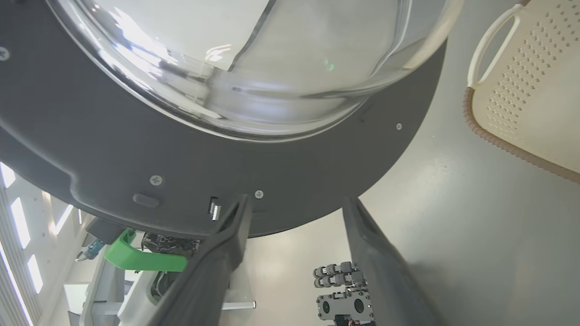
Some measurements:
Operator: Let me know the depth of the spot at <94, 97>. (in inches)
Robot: About 5.3 inches
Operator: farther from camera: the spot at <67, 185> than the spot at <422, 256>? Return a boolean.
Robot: False
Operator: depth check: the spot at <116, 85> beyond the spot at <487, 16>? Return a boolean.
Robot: False
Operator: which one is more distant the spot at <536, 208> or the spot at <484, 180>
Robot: The spot at <484, 180>
